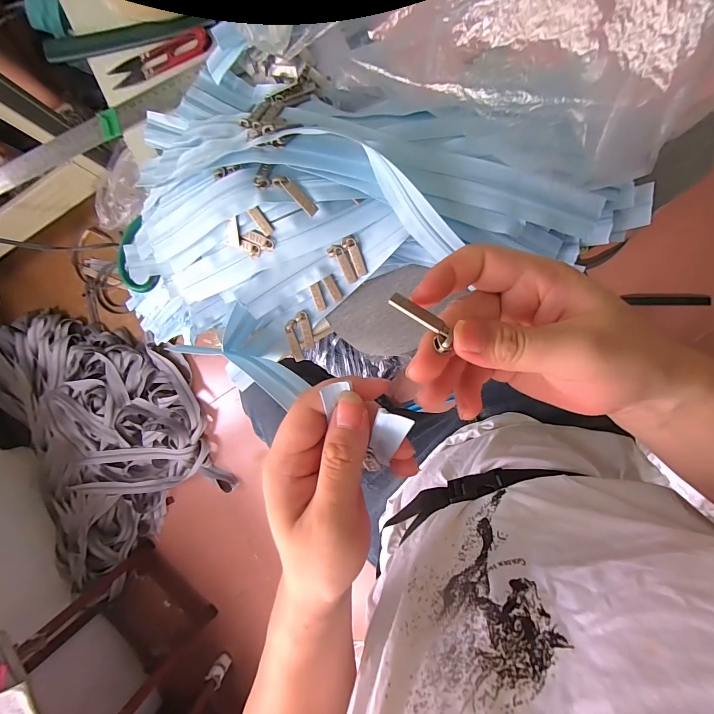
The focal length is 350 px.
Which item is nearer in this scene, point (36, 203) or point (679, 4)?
point (679, 4)

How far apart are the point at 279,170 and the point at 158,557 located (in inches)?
52.66

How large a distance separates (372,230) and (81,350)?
1.246 meters

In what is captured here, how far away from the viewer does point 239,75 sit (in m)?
0.351

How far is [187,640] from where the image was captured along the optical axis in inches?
43.41

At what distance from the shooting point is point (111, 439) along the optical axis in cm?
109.3

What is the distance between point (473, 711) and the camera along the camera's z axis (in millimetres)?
177

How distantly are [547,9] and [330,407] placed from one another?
9.66 inches

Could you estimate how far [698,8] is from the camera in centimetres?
15.9

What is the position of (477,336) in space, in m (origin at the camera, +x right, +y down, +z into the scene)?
(0.059, -0.010, 0.169)

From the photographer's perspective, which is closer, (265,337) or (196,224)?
(196,224)

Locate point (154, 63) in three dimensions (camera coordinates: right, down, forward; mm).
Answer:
(-217, -315, 372)

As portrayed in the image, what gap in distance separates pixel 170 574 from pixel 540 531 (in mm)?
1311

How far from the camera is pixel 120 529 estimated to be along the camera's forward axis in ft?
3.672

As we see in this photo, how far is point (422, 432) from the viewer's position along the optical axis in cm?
51.1

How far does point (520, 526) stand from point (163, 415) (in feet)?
3.692

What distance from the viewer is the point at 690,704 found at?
0.141 m

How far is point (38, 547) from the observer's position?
122.9cm

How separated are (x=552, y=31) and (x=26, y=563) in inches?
70.76

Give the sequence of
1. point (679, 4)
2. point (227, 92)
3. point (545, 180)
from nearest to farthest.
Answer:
point (679, 4) < point (545, 180) < point (227, 92)

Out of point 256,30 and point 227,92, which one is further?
point 227,92

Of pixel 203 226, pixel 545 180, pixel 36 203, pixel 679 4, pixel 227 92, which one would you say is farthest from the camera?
pixel 36 203

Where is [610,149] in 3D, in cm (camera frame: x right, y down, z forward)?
(17.0, -13.9, 23.2)
